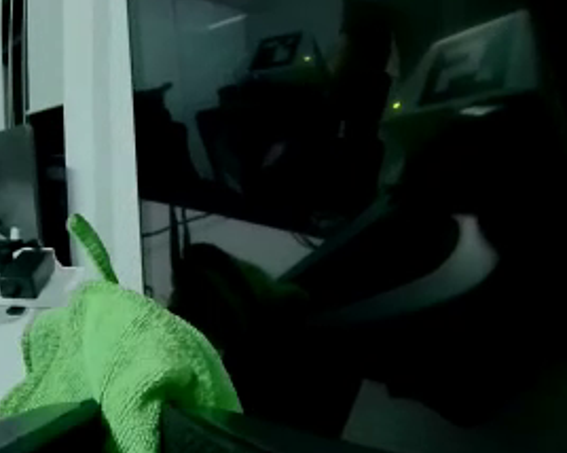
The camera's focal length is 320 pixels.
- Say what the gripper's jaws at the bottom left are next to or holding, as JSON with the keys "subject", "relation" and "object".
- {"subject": "green cloth", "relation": "in", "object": "gripper jaws"}
- What's the distance from my viewpoint to pixel (102, 327)? Round it. Tell me briefly.
- Somewhere near 10 cm.
- Give me the direct distance from pixel (106, 318) to pixel (151, 432). Round it. Tell me briefly.
- Roughly 4 cm in a straight line.
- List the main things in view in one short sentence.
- There is a green cloth, dark gripper jaws, a glossy black panel with reflections, a pale vertical post and some cables.
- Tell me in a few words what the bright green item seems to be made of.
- Soft, fuzzy terry-like fabric
- How long would a straight line from the green cloth seen at (125, 405) to pixel (102, 327) be? Round it. Tell me briefly.
- Estimated: 3 cm.
